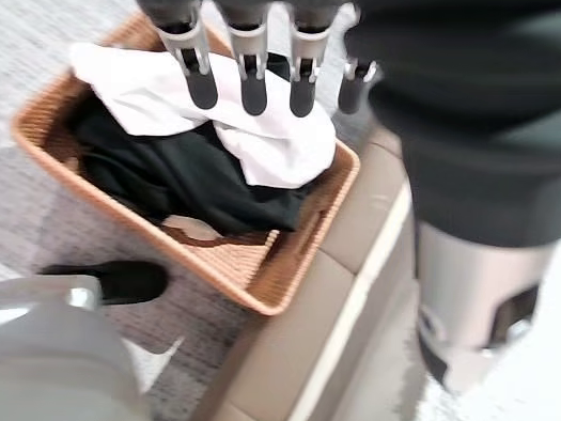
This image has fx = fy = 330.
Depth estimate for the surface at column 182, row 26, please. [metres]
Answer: The surface at column 182, row 26 sits about 0.119 meters away.
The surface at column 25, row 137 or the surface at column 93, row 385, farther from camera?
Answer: the surface at column 25, row 137
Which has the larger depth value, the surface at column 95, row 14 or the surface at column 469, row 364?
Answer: The surface at column 95, row 14 is further.
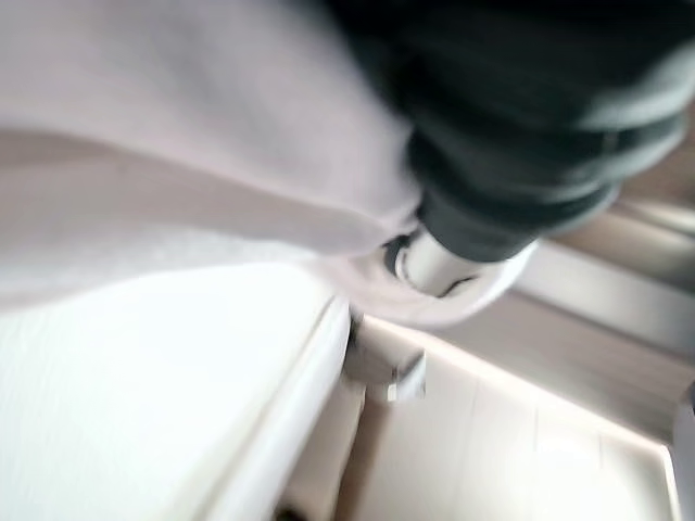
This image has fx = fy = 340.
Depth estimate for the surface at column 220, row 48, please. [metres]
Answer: The surface at column 220, row 48 sits about 0.070 meters away.
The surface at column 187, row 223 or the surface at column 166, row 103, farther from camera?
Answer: the surface at column 187, row 223
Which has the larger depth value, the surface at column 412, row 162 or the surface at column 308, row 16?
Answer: The surface at column 412, row 162 is further.
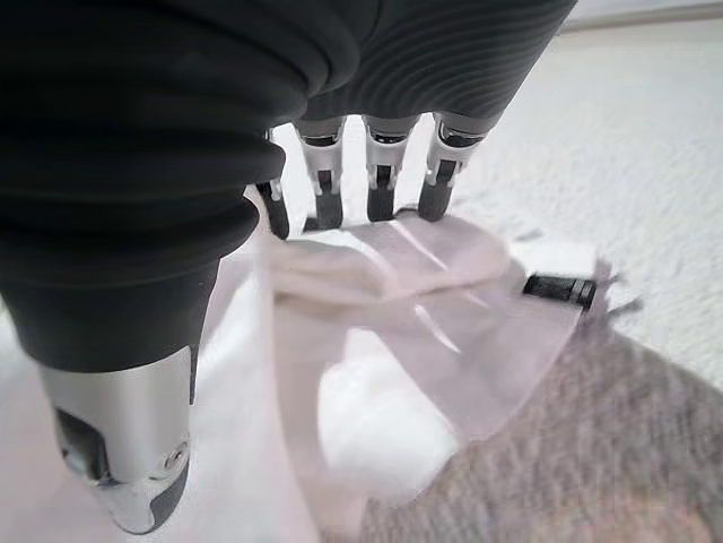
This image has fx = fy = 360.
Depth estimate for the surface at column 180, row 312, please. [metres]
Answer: The surface at column 180, row 312 sits about 0.062 meters away.
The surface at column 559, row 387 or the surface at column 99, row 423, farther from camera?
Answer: the surface at column 559, row 387
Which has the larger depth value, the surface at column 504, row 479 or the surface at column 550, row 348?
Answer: The surface at column 550, row 348 is further.
